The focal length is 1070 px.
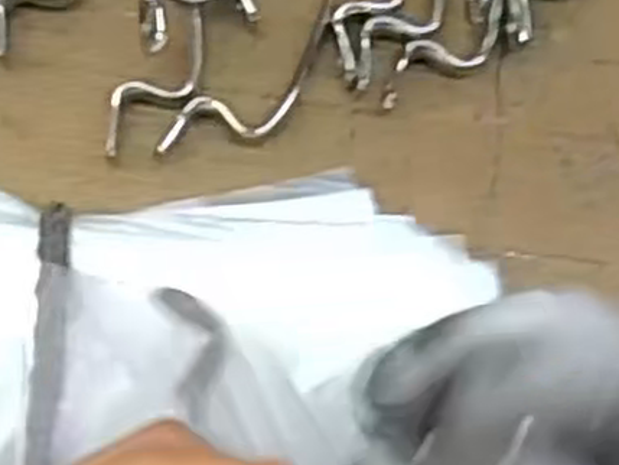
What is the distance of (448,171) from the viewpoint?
0.380m

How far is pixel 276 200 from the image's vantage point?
0.372m

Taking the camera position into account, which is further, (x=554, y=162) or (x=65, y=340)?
(x=554, y=162)

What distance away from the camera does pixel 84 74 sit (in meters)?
0.379

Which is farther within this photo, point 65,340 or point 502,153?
point 502,153

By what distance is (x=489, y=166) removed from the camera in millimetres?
381

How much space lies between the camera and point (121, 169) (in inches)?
14.60

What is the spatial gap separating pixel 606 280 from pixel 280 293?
0.379ft

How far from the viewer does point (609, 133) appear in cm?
38.6

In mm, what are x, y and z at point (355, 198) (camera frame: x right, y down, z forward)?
(16, -12, 374)

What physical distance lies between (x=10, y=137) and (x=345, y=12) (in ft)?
0.413

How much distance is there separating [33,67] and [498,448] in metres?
0.224

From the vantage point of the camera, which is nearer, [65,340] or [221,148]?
[65,340]

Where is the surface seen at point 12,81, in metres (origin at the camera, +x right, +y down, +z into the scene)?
(-0.106, -0.054, 0.375)

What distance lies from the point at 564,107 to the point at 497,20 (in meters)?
0.039

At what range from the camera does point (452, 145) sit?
1.253 feet

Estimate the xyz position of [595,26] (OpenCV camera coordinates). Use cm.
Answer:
(10.4, -7.5, 39.2)

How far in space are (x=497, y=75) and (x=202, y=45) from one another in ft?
0.349

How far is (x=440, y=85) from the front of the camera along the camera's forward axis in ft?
1.263

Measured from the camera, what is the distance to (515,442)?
236 mm

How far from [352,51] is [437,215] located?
0.211 ft
